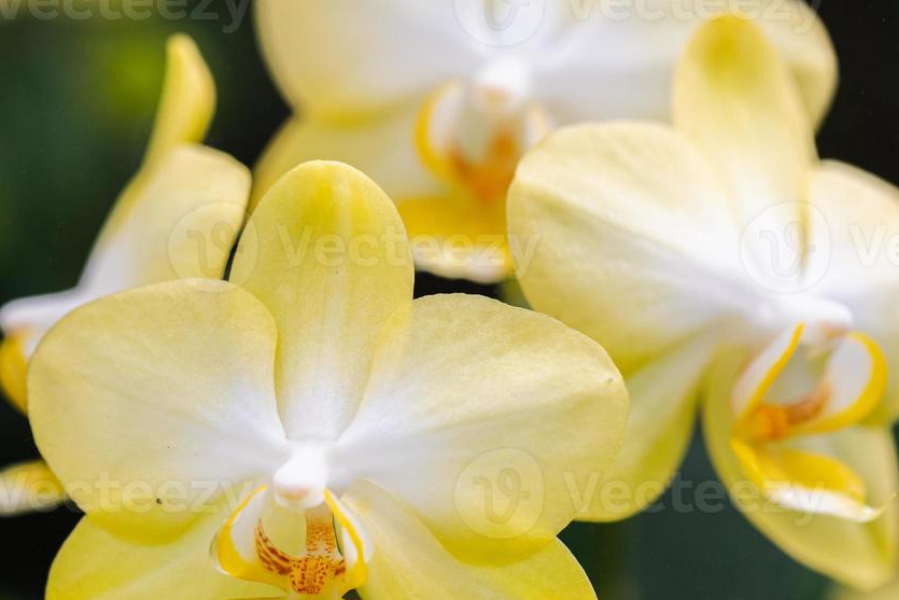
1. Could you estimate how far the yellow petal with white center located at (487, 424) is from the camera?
About 29.6 cm
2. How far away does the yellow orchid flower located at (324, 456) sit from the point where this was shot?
About 30.8 cm
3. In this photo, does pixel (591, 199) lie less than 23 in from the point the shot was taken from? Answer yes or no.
Yes
